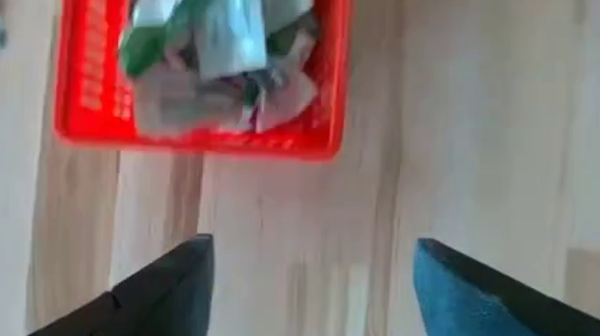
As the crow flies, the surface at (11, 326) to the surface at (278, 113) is 179 millimeters.
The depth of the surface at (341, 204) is 228 millimeters.
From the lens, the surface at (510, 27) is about 230 millimeters away.
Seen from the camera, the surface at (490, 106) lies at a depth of 228 millimeters.
